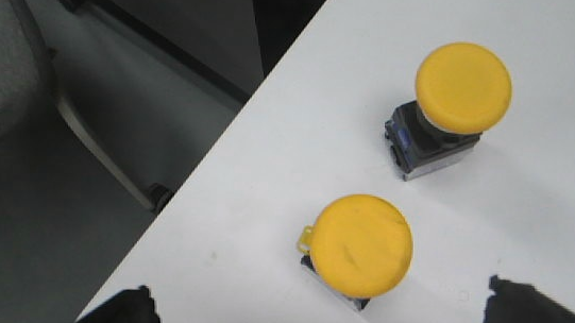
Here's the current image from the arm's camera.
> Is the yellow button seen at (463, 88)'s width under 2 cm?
no
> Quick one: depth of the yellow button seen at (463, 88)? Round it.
21 cm
